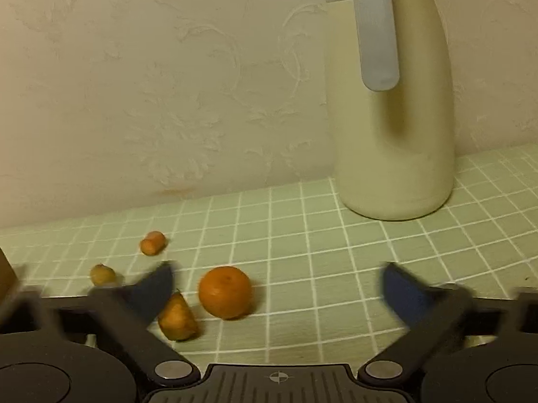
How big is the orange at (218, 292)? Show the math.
Real size ≈ 4.2 cm
Edges: (198, 294), (252, 291)
Apparent size = √((252 − 198)² + (294 − 291)²) = 54 px
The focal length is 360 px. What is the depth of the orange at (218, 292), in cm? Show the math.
Depth = focal length × real size / apparent size = 360 × 4.2 / 54 = 28.0 cm
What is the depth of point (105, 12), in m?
0.376
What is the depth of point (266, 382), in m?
0.055
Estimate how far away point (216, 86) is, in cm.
42.4
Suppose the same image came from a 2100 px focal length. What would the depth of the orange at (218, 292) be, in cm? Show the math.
Depth = focal length × real size / apparent size = 2100 × 4.2 / 54 = 163.3 cm
